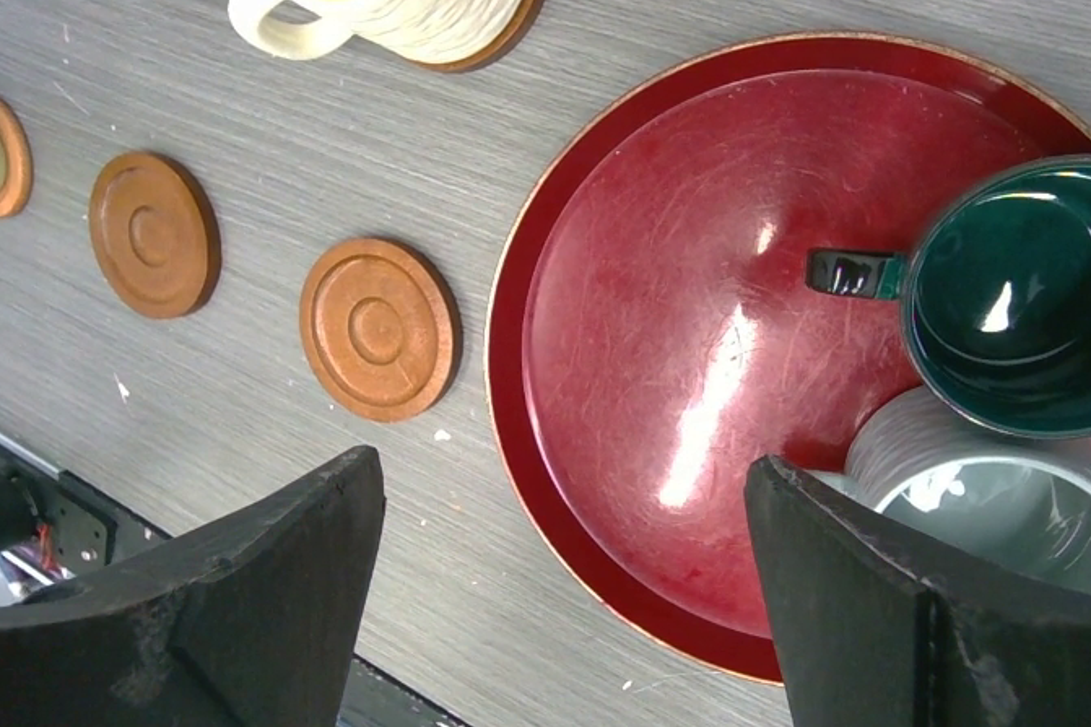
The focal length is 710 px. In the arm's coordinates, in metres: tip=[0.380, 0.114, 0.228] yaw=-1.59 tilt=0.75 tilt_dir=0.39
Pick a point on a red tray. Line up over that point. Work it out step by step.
Red tray: at (678, 365)
Spot straight below the gripper: (723, 337)
Error right in the picture ~ -0.023 m
Error up in the picture ~ -0.016 m
Picture right, in the arm's axes = (cos(yaw), sin(yaw)) = (cos(-1.59), sin(-1.59)) = (-0.019, -1.000)
Picture up, in the arm's axes = (-sin(yaw), cos(yaw)) = (1.000, -0.019)
Move = error right * picture right + error up * picture up = -0.023 * (-0.019, -1.000) + (-0.016) * (1.000, -0.019) = (-0.016, 0.023) m
New position = tip + move = (0.380, 0.114) + (-0.016, 0.023) = (0.364, 0.137) m
Length of the move = sqrt((-0.016)**2 + 0.023**2) = 0.028 m
Already lined up (within 0.02 m)? 0.028 >= 0.02, so no
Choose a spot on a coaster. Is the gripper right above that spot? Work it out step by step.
Coaster: at (376, 308)
Spot straight below the gripper: (723, 337)
Error right in the picture ~ -0.202 m
Error up in the picture ~ 0.008 m
Picture right, in the arm's axes = (cos(yaw), sin(yaw)) = (cos(-1.59), sin(-1.59)) = (-0.019, -1.000)
Picture up, in the arm's axes = (-sin(yaw), cos(yaw)) = (1.000, -0.019)
Move = error right * picture right + error up * picture up = -0.202 * (-0.019, -1.000) + 0.008 * (1.000, -0.019) = (0.012, 0.202) m
New position = tip + move = (0.380, 0.114) + (0.012, 0.202) = (0.392, 0.316) m
Length of the move = sqrt(0.012**2 + 0.202**2) = 0.202 m
Lined up (within 0.02 m)? 0.202 >= 0.02, so no
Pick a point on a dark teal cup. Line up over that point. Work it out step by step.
Dark teal cup: at (1060, 283)
Spot straight below the gripper: (723, 337)
Error right in the picture ~ 0.136 m
Error up in the picture ~ 0.030 m
Picture right, in the arm's axes = (cos(yaw), sin(yaw)) = (cos(-1.59), sin(-1.59)) = (-0.019, -1.000)
Picture up, in the arm's axes = (-sin(yaw), cos(yaw)) = (1.000, -0.019)
Move = error right * picture right + error up * picture up = 0.136 * (-0.019, -1.000) + 0.030 * (1.000, -0.019) = (0.027, -0.137) m
New position = tip + move = (0.380, 0.114) + (0.027, -0.137) = (0.407, -0.023) m
Length of the move = sqrt(0.027**2 + (-0.137)**2) = 0.140 m
Already lined up (within 0.02 m)? 0.140 >= 0.02, so no
